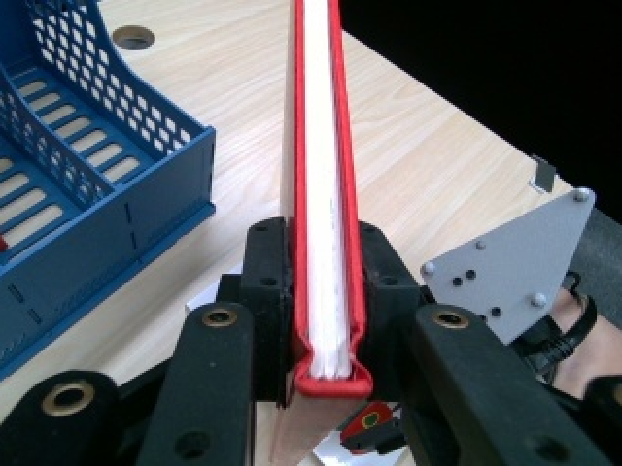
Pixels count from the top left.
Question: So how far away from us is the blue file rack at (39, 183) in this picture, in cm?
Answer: 34.5

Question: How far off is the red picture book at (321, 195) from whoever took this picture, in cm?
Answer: 9.2

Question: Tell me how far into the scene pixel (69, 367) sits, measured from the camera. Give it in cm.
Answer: 27.9

